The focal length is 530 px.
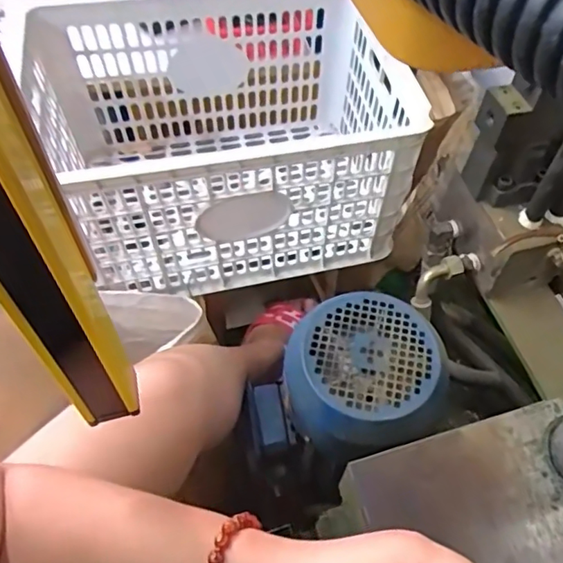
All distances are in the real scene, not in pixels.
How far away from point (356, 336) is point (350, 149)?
0.22m

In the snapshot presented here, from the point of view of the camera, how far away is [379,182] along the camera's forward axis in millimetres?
695

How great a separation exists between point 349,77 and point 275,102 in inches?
5.82

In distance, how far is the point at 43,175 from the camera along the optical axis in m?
0.23

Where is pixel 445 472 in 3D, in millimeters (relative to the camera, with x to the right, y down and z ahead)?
(113, 131, 365)

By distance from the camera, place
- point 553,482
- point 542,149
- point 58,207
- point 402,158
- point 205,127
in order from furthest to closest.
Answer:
point 205,127 → point 402,158 → point 542,149 → point 553,482 → point 58,207

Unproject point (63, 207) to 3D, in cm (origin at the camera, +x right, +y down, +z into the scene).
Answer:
(-9.7, -3.4, 24.6)

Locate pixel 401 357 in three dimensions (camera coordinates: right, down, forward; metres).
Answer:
(0.139, 0.087, 0.609)

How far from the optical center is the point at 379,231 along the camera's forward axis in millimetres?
785

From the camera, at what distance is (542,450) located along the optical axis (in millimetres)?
374

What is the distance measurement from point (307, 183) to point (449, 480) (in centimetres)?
41.3

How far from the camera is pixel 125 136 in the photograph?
3.261ft

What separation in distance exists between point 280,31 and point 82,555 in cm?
77.0

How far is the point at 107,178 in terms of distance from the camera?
0.58 meters

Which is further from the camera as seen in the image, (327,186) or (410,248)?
(410,248)

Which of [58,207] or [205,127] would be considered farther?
[205,127]

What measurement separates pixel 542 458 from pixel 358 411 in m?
0.23

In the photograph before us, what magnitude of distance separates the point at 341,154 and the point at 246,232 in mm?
182

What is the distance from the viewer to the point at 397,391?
1.921 ft

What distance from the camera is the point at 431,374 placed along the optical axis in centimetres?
59.3

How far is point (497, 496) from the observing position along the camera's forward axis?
1.183 feet

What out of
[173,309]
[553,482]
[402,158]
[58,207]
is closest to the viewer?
[58,207]

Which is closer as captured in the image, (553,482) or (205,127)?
(553,482)
